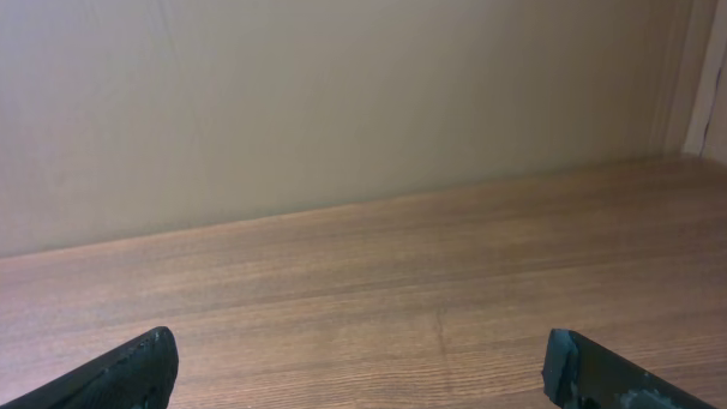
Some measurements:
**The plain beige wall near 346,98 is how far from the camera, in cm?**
Around 58.3 centimeters.

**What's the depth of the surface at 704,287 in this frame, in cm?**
Around 35.1 centimeters.

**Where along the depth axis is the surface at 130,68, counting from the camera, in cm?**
Around 55.2 centimeters.

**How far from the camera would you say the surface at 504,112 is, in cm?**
Around 60.2 centimeters.

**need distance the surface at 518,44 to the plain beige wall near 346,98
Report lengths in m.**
Around 0.264 meters.

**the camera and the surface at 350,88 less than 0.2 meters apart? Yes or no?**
No.

